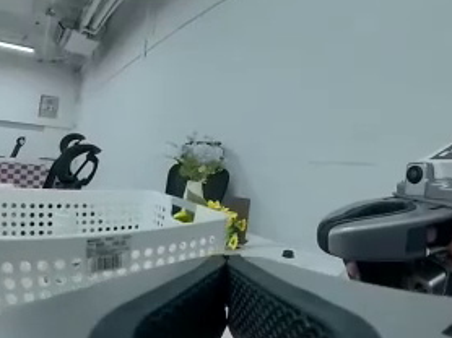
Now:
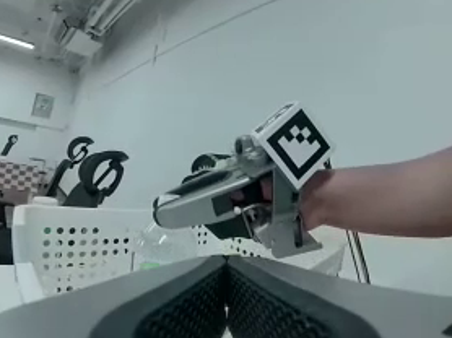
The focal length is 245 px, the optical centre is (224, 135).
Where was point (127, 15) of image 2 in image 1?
[118, 12]
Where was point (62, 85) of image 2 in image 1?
[66, 84]
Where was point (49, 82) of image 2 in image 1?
[53, 82]
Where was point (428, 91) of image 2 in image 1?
[397, 65]
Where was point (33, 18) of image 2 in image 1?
[31, 23]
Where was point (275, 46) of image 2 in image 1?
[250, 31]
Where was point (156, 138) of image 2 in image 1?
[150, 130]
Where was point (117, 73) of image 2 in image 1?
[114, 70]
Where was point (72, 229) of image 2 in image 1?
[14, 206]
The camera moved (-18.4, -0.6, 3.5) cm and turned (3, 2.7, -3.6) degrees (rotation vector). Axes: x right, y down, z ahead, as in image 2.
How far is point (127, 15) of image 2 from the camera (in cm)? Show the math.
Same point in image 1: (118, 12)
Lens distortion: too large to triangulate
Depth ≈ 368.9 cm
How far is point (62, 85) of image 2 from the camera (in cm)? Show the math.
Same point in image 1: (66, 84)
Lens distortion: too large to triangulate
Depth ≈ 534.6 cm
